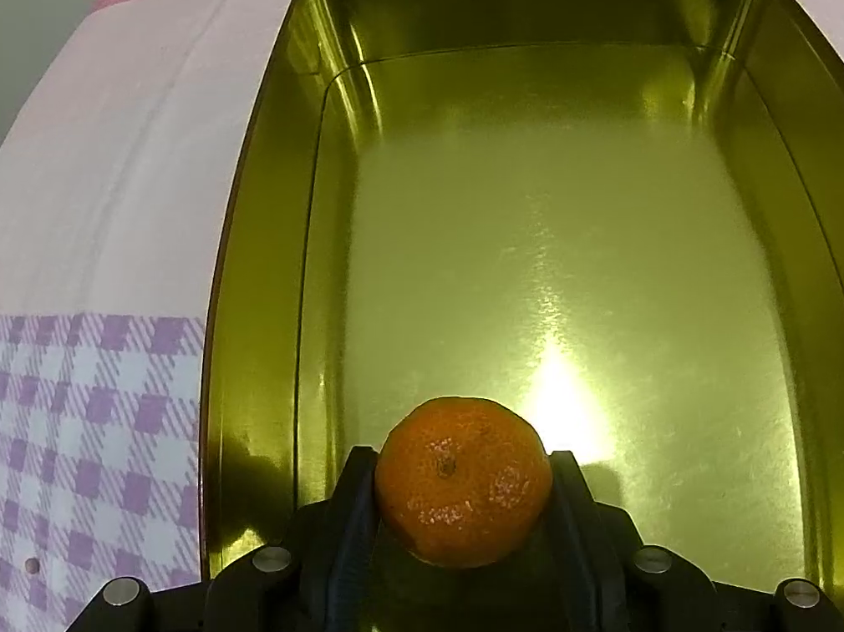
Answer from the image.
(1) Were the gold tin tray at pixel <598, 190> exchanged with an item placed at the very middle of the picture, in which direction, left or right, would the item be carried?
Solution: Right
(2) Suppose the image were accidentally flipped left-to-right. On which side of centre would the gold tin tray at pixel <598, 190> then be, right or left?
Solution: Left
